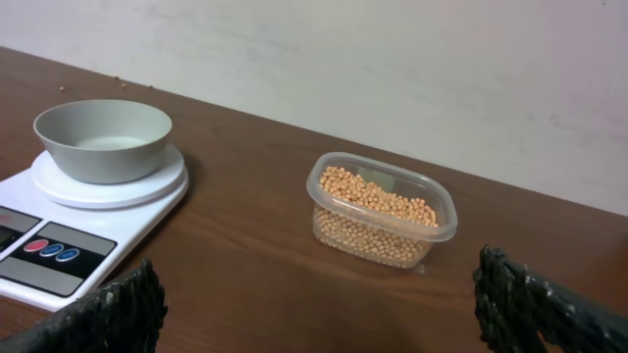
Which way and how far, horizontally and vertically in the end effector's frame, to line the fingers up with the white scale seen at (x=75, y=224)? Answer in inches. Left: 8.3 inches / down: 3.3 inches.
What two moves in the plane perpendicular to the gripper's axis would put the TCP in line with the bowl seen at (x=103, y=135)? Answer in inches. Left: 9.5 inches / down: 1.5 inches.
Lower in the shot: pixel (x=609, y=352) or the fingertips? Pixel (x=609, y=352).
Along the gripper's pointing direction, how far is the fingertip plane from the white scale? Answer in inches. Roughly 6.4 inches.
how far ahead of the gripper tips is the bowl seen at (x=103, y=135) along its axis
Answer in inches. Roughly 10.9 inches.
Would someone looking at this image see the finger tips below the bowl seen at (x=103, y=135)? Yes.
